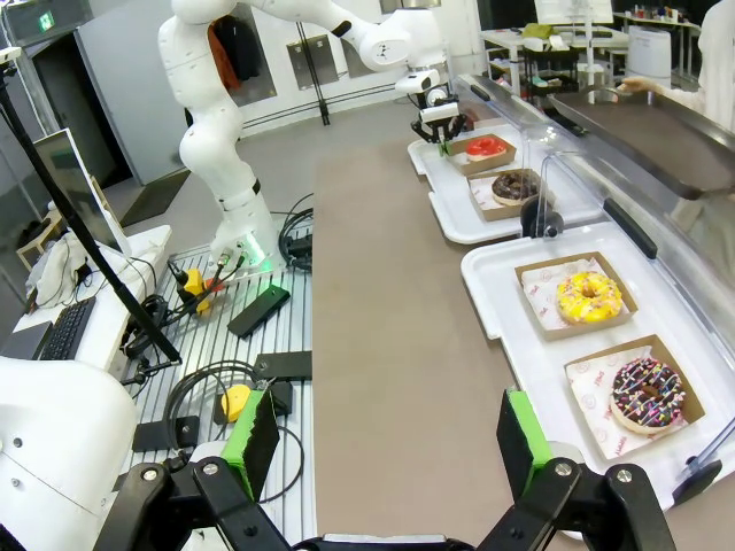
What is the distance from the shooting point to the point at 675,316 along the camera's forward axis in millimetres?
466

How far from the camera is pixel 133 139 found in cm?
368.2

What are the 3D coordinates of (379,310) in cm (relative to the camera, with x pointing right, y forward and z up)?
(1.7, 62.8, -4.0)

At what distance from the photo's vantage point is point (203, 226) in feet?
9.405

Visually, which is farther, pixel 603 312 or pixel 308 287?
pixel 308 287

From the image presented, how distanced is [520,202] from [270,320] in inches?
22.38

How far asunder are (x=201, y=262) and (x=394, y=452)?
0.872 metres

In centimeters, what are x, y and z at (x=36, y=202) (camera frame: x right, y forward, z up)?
(-253.8, 240.9, 62.2)

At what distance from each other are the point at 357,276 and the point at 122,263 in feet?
2.484

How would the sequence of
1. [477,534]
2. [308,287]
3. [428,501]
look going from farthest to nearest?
[308,287]
[428,501]
[477,534]

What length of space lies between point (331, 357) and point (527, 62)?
9.436 ft

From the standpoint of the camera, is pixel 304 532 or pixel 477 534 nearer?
pixel 477 534

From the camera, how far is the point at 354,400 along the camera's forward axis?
1.700 feet

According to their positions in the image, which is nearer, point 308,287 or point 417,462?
point 417,462

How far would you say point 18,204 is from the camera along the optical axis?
2.221 meters

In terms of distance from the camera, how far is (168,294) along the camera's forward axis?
1057mm

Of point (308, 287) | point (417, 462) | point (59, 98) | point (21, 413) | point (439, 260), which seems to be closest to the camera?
point (21, 413)

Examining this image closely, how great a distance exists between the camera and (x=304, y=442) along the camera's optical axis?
63.5 cm

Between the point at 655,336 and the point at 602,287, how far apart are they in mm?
106

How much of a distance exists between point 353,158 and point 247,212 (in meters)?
0.318

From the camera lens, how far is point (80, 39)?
2.868m

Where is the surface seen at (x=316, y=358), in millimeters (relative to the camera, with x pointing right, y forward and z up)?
(-74, 585, -107)

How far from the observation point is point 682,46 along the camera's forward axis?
2.973 metres
